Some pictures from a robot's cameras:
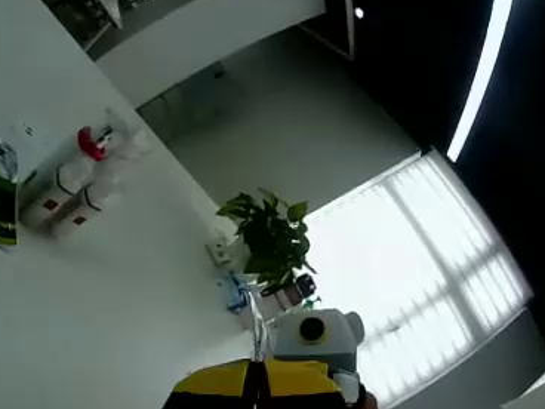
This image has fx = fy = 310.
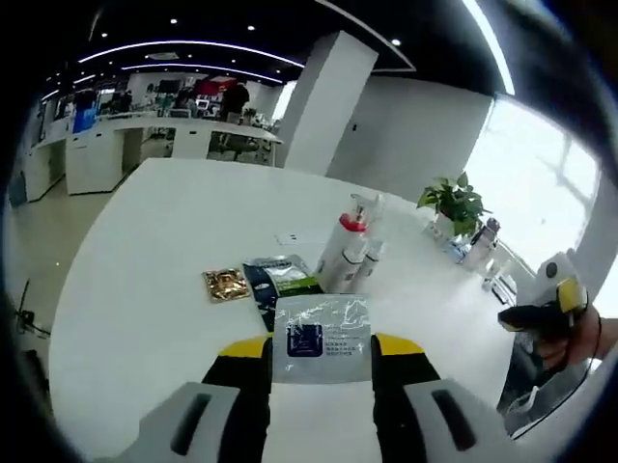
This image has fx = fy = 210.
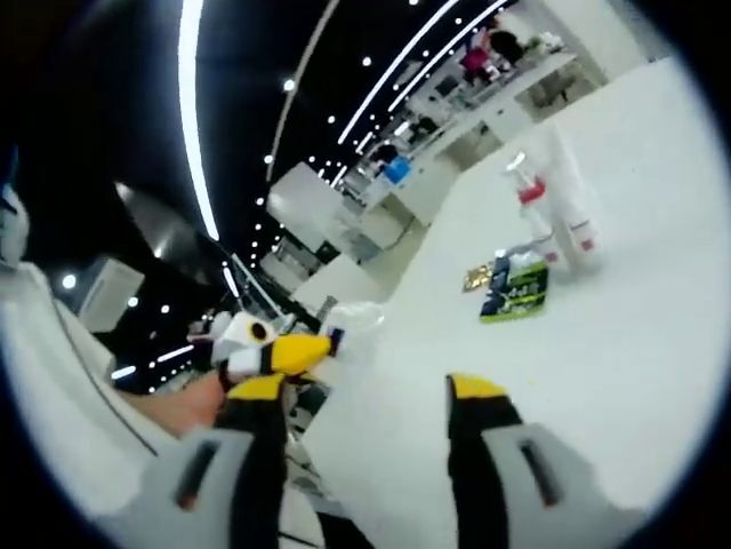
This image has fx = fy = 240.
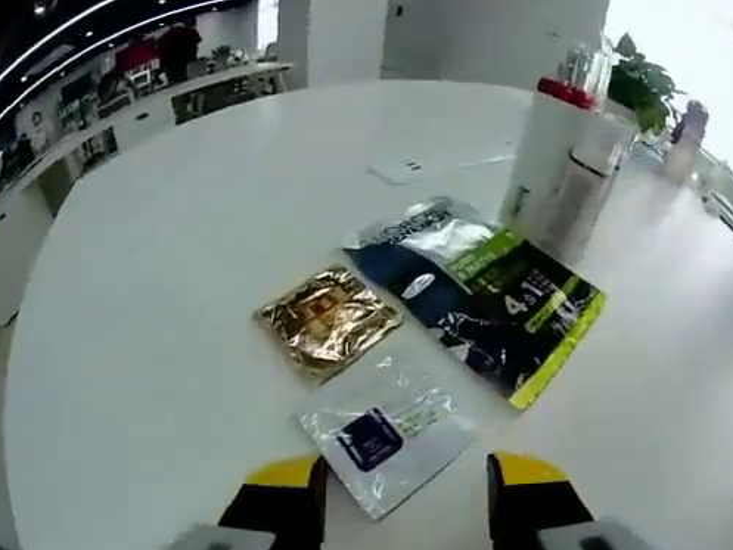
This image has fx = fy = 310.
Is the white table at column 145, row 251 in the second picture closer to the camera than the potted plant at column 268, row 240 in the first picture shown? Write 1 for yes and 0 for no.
1
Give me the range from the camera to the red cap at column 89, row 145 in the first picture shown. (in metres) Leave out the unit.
0.30
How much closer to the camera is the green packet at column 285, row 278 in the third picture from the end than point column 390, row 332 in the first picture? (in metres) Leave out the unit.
1.81
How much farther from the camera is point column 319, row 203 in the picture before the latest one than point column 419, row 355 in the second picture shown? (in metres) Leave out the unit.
4.53
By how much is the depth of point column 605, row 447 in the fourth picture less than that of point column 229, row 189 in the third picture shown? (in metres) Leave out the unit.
3.35
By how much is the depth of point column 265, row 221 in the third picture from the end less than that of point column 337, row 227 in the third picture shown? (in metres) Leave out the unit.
4.19
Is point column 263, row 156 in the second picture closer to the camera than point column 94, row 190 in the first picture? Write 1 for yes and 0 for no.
0
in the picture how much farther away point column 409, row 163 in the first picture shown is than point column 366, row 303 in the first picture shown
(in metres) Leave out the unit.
0.40
